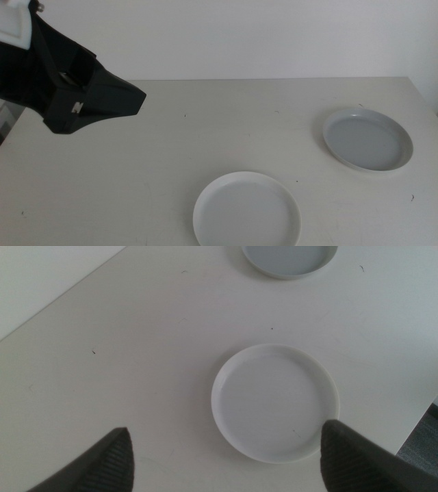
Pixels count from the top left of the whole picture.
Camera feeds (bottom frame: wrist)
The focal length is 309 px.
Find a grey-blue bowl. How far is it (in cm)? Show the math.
Position in the image: (289, 256)
Endpoints: (250, 263), (328, 263)
Size in the image = 328 - 250 = 78 px
Actual size ~ 14.7 cm
Distance = focal length * actual size / size in the image = 309 * 14.7 / 78 = 58.2 cm
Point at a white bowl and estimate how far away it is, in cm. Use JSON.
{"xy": [275, 402], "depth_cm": 46.4}
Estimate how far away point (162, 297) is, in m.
0.587
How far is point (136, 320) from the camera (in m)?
0.566
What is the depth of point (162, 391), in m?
0.499
